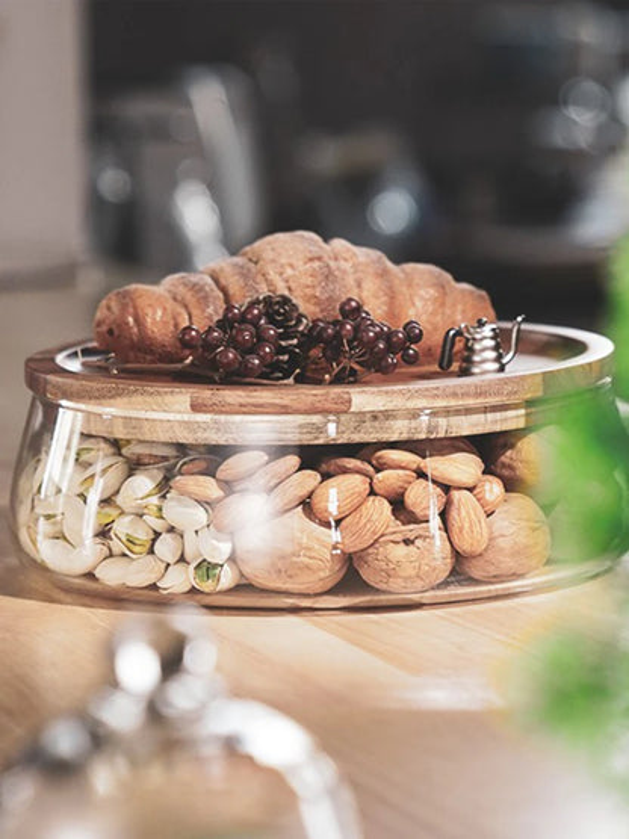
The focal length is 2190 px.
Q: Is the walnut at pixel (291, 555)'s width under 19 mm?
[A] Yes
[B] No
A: B
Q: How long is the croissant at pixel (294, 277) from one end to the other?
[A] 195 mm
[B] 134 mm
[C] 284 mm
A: B
